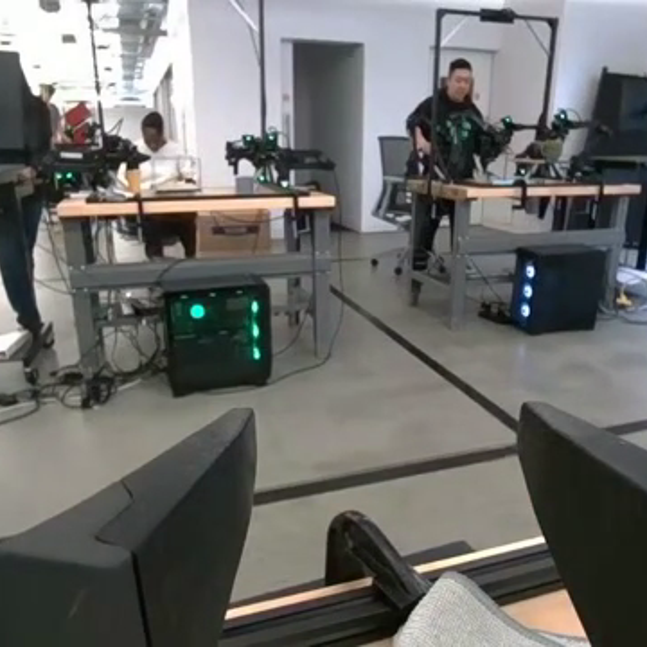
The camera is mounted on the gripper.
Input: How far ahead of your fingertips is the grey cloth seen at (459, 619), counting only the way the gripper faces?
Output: 12.7 cm
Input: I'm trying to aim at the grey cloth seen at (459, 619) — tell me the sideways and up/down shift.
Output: 5.3 cm to the right / 18.0 cm down
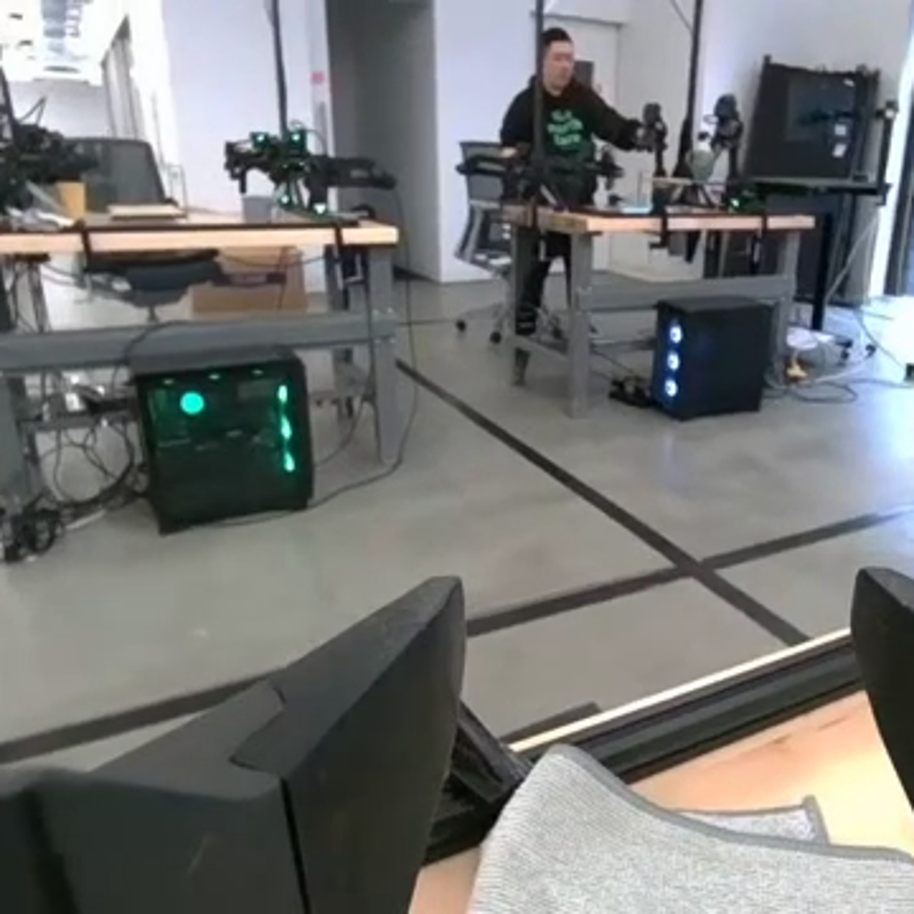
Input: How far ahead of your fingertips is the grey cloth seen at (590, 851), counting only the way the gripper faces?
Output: 12.3 cm
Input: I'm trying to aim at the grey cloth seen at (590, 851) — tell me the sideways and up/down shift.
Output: 0.7 cm to the left / 16.6 cm down
